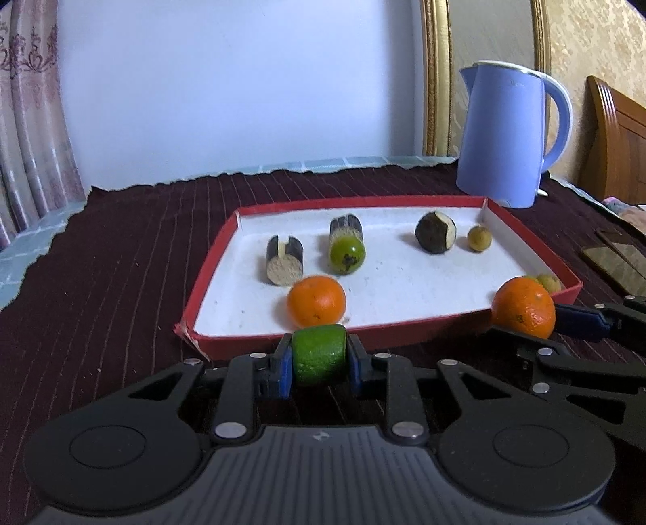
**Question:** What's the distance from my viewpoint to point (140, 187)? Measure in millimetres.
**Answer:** Around 578 mm.

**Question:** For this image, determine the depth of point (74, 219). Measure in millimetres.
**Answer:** 462 mm from the camera.

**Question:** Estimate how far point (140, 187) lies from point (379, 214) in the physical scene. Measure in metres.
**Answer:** Roughly 0.544 m in a straight line.

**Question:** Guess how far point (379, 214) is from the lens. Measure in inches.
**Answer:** 13.4 in, roughly.

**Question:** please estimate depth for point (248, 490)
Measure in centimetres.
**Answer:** Roughly 4.2 cm.

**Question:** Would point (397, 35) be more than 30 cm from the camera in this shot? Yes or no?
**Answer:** yes

